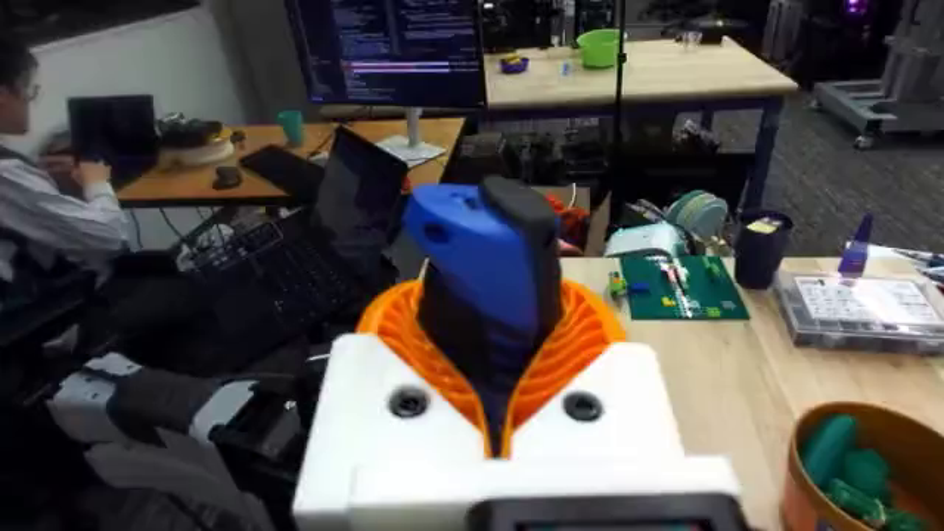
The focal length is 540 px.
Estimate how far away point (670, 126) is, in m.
2.631
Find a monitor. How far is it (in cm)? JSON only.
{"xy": [388, 50], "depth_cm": 147.6}
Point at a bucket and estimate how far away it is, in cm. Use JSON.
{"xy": [598, 43], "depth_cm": 242.4}
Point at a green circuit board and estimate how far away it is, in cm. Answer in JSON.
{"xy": [710, 301], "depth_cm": 78.7}
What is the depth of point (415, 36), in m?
1.425
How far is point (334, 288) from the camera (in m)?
0.864
